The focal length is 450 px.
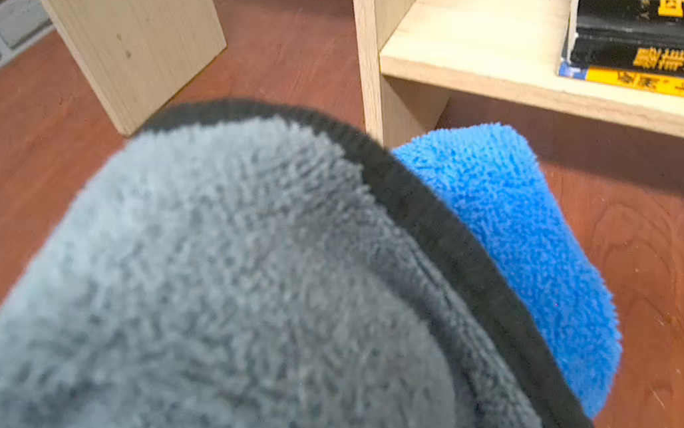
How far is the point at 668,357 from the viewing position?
0.24 m

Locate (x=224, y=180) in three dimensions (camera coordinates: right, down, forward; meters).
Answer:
(-0.015, -0.004, 0.063)

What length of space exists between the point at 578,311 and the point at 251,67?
0.46 metres

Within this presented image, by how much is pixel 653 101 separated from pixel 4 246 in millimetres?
443

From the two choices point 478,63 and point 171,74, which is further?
point 171,74

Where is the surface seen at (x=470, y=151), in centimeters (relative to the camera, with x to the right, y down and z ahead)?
(2.8, -1.2, 9.4)

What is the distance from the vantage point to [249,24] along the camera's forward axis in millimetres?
552

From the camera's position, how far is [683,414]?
8.58 inches

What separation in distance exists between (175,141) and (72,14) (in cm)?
37.2

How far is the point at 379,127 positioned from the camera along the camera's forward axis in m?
0.26

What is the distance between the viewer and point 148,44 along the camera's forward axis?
432 mm

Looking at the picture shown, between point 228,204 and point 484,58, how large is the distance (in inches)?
7.62

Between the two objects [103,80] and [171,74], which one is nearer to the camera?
[103,80]

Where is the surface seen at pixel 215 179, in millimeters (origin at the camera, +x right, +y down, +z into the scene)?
(-17, -4, 63)

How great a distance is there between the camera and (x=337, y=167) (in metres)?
0.07

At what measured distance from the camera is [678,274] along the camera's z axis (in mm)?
271

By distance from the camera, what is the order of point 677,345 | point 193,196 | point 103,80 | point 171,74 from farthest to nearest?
point 171,74, point 103,80, point 677,345, point 193,196

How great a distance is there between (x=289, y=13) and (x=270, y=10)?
2.4cm

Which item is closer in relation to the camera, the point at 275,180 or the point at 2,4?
the point at 275,180

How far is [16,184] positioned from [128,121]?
10.4 centimetres

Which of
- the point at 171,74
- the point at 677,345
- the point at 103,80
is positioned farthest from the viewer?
the point at 171,74

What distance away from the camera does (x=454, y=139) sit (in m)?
0.10

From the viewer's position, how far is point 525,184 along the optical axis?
91mm
